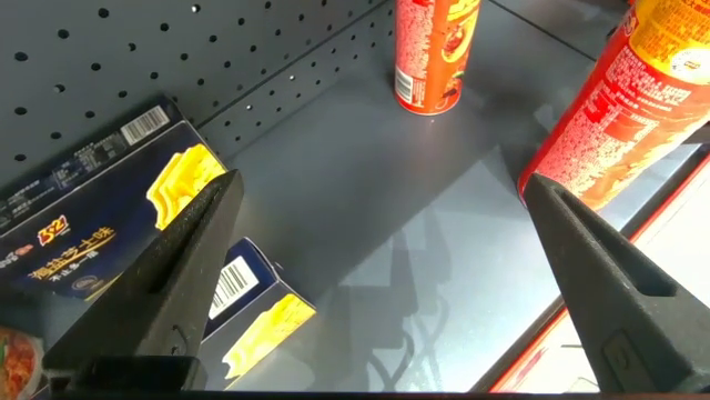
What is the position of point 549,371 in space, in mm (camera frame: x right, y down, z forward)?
(138, 117, 255)

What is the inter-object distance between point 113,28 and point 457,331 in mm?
303

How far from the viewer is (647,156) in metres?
0.206

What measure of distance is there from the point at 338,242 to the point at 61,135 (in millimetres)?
208

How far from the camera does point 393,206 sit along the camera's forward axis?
1.043ft

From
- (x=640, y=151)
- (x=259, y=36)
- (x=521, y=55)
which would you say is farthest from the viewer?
(x=521, y=55)

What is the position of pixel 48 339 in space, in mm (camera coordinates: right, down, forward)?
(-247, 107, 290)

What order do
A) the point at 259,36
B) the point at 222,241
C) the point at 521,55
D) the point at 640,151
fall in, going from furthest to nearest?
the point at 521,55 > the point at 259,36 > the point at 640,151 > the point at 222,241

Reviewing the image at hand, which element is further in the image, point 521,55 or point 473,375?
point 521,55

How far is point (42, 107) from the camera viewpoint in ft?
0.720

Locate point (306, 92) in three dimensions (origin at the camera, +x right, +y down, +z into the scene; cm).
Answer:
(-4.7, -11.2, 36.1)

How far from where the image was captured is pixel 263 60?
0.991ft

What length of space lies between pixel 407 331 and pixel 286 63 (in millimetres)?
246

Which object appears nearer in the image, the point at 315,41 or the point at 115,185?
the point at 115,185

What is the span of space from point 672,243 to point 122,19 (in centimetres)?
42.5

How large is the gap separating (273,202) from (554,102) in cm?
29.0

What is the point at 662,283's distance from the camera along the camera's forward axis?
0.080m

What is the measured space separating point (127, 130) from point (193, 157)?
0.045m

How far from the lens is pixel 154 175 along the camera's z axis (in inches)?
10.16

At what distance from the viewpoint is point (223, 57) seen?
0.277m

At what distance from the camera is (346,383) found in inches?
10.26

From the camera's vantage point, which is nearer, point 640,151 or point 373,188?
point 640,151

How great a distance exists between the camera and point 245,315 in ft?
0.624
